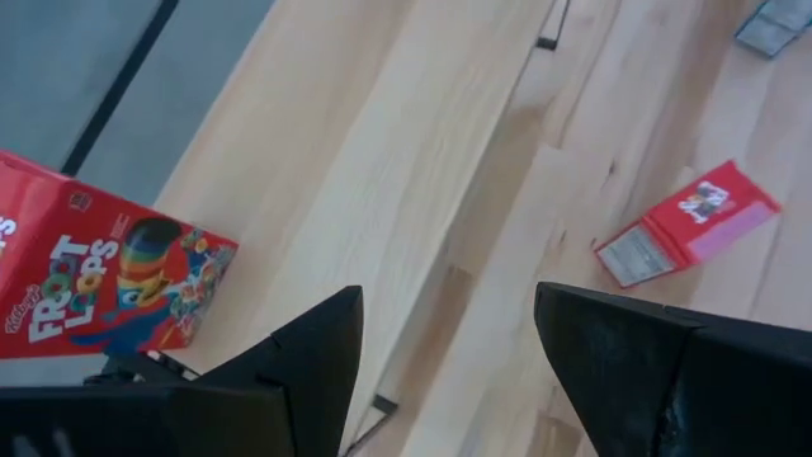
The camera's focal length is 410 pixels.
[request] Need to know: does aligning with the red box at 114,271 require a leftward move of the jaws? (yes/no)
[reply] Yes.
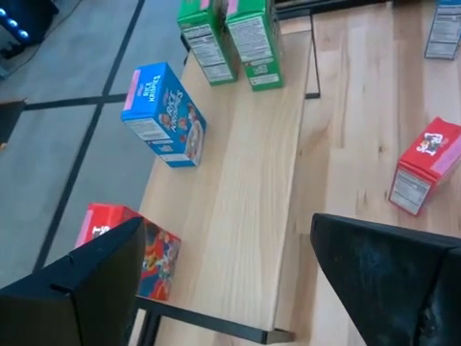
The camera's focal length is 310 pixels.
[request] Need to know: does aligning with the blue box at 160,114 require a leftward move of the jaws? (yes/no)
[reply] Yes.
